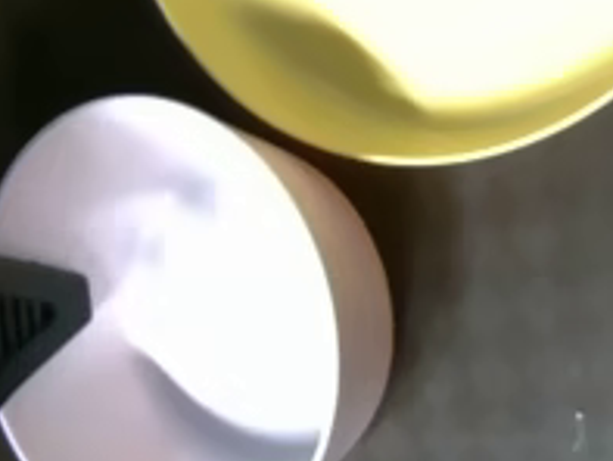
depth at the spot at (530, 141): 0.234 m
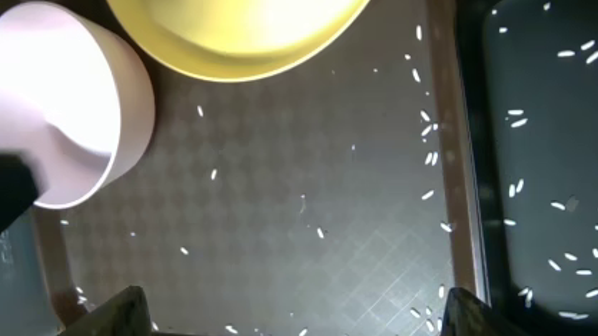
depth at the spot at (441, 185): 0.234 m
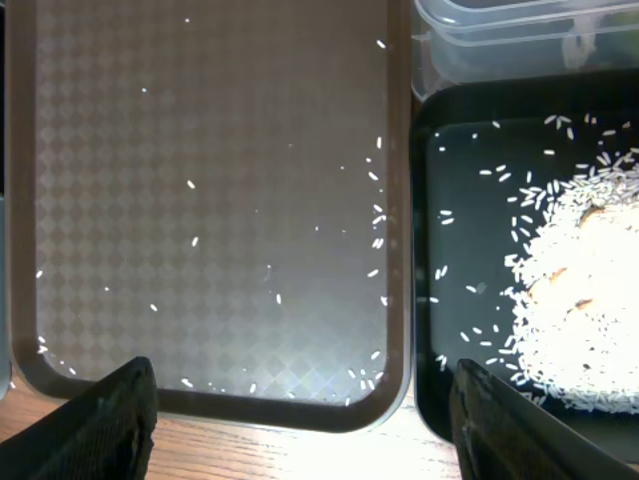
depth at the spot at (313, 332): 0.280 m
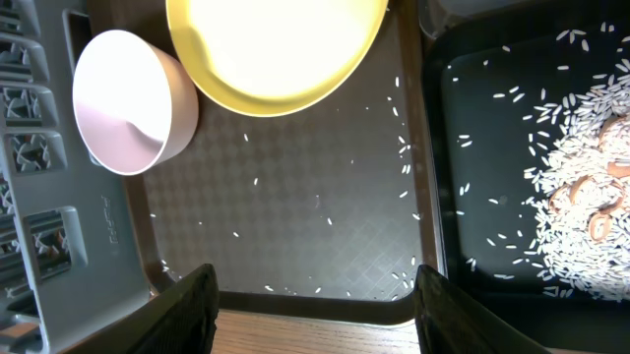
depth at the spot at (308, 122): 0.253 m
